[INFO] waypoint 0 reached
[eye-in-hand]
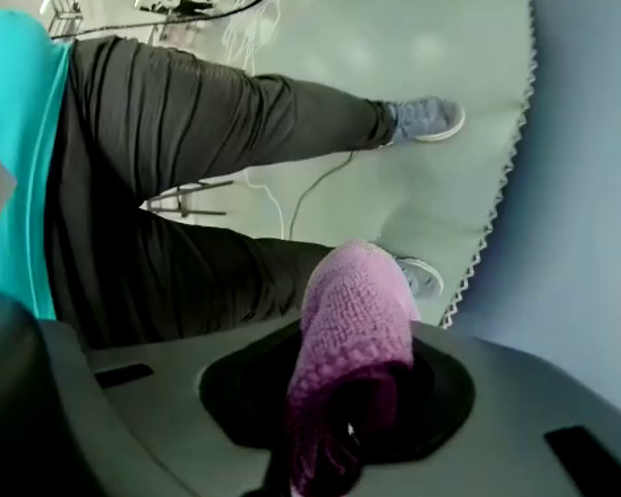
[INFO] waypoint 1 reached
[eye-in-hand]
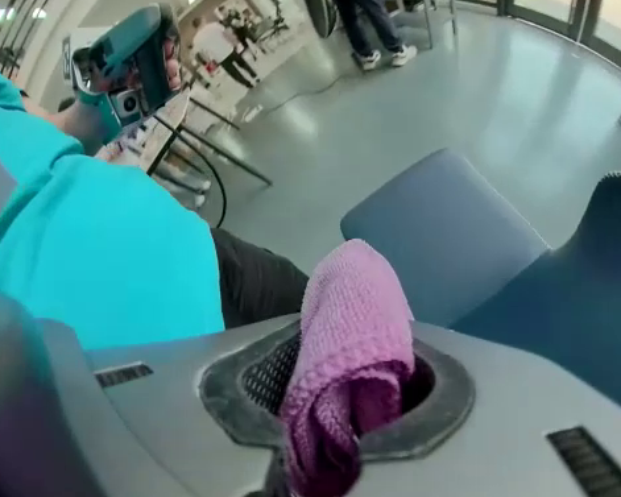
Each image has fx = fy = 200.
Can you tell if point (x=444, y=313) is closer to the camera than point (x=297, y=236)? yes
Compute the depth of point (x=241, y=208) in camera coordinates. 1515mm.
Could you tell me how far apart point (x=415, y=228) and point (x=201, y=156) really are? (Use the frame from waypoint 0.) I'd say 544mm.
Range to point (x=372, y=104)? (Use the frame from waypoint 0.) The depth is 363mm.
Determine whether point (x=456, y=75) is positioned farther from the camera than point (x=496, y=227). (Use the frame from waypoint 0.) yes
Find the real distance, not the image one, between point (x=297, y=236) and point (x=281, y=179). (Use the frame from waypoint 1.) Looks like 486mm.
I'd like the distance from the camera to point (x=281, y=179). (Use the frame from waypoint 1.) I'd say 1367mm.
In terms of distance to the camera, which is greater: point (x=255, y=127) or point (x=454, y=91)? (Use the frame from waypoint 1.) point (x=255, y=127)
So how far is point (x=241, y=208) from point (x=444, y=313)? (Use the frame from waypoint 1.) Close to 1484mm.
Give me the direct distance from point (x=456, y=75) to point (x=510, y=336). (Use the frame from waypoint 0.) roughly 623mm
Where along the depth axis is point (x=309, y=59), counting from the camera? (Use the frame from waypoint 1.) I'd estimate 1797mm.
